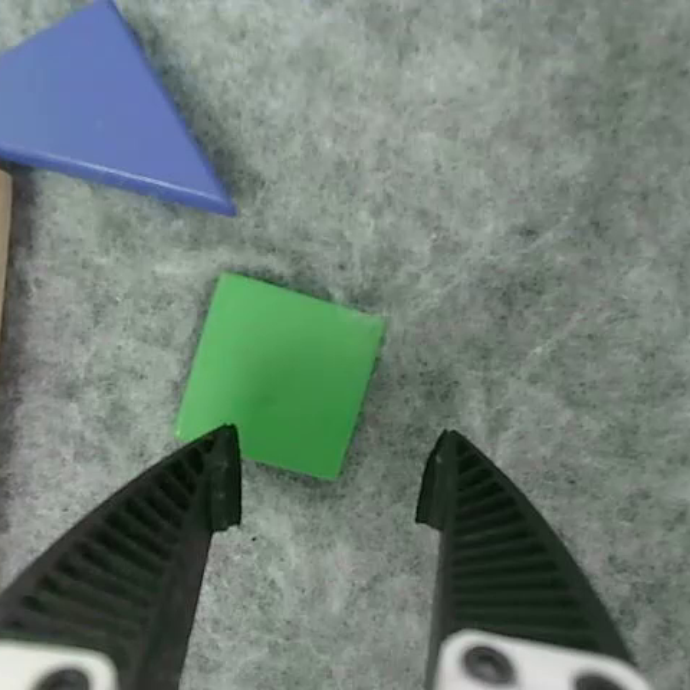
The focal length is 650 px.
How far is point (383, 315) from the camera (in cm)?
14.8
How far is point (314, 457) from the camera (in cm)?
14.0
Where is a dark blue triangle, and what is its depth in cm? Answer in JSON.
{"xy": [76, 105], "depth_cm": 13.2}
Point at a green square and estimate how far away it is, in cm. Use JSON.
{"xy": [281, 375], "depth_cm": 13.9}
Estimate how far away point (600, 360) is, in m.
0.151
